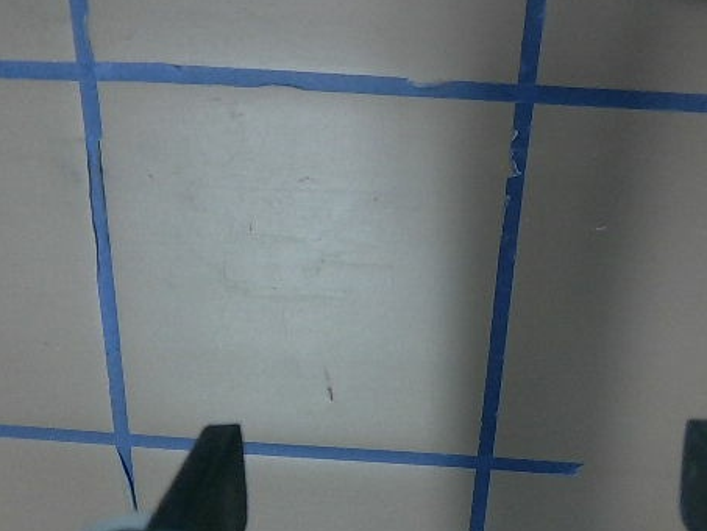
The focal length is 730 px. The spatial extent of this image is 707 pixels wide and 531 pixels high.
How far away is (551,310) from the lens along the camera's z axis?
427mm

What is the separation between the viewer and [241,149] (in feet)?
1.348

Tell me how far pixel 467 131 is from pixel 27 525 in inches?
15.91

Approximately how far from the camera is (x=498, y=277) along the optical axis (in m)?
0.422

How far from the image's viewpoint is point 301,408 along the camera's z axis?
18.37 inches

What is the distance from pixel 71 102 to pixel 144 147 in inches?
1.78

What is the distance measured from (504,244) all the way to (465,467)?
0.509 ft

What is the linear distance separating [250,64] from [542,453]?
296 millimetres

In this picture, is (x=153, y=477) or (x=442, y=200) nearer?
(x=442, y=200)

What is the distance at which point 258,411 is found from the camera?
47.0 centimetres

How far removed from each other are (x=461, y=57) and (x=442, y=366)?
0.184m

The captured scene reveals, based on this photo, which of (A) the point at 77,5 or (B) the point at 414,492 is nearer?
(A) the point at 77,5

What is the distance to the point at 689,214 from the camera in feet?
1.307

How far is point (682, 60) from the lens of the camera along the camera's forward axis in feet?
1.215

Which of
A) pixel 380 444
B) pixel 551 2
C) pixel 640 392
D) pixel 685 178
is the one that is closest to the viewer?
pixel 551 2

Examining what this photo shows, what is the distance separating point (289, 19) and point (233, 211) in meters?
0.111

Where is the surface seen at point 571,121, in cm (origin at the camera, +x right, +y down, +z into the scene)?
(11.8, -7.8, 38.7)

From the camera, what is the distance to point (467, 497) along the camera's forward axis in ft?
1.574

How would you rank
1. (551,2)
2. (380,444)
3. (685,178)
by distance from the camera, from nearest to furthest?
1. (551,2)
2. (685,178)
3. (380,444)

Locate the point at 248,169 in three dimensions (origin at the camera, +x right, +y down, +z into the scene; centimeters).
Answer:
(-5.8, -5.4, 41.4)

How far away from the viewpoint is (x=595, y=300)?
0.422 meters

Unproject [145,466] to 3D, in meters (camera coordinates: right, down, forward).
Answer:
(-0.137, 0.133, 0.495)

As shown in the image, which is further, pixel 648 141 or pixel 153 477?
pixel 153 477
